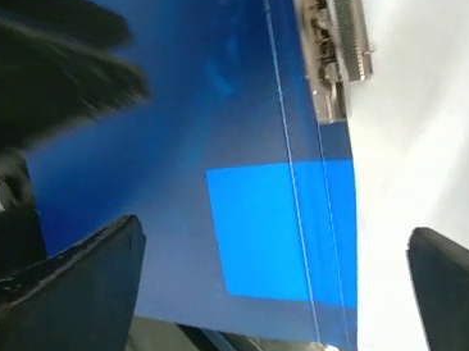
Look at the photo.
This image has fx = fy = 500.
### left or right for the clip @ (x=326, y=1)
Right

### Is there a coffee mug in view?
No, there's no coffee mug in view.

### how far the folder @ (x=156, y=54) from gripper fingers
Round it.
Approximately 18cm

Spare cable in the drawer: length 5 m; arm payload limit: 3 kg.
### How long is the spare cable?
The spare cable is 5 m long.

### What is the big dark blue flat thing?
It looks like a folder or clipboard cover.

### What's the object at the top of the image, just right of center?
It's a metal clip.

